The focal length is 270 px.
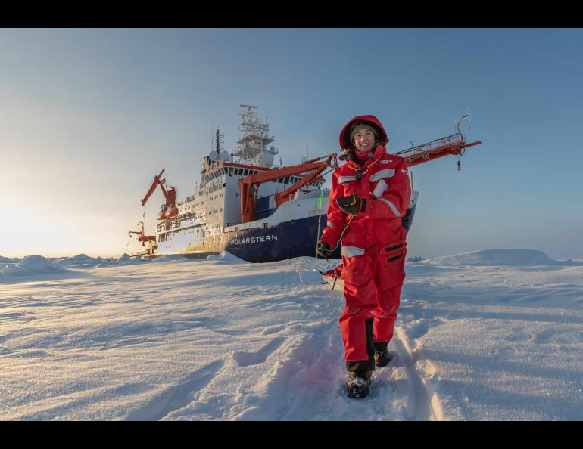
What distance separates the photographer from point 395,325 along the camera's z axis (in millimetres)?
2348

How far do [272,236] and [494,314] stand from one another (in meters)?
13.0

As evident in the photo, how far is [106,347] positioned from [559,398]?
237 centimetres

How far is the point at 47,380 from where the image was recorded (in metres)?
1.25

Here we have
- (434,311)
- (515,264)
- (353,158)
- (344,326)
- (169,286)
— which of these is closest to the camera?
(344,326)

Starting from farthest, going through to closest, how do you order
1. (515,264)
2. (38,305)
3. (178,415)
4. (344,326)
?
(515,264) → (38,305) → (344,326) → (178,415)

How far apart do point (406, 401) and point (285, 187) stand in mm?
19435

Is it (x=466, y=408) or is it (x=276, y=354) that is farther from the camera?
(x=276, y=354)

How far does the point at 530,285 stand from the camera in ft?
10.2

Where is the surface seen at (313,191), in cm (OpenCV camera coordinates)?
(114, -174, 1445)

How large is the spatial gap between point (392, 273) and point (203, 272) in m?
6.18

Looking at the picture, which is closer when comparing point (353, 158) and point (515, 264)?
point (353, 158)

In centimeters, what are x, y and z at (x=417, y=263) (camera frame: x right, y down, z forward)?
(373, 115, 808)

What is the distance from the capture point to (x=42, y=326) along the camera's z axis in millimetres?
2262

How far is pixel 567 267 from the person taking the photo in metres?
4.77

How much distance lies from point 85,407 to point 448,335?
1.96m

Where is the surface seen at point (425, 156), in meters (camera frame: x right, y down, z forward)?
(5.91, -3.01, 12.01)

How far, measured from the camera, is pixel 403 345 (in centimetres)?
188

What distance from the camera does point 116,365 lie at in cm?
147

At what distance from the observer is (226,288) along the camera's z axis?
171 inches

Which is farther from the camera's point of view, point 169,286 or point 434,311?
point 169,286

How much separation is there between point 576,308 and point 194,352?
2.82 metres

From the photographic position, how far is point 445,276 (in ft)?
15.9
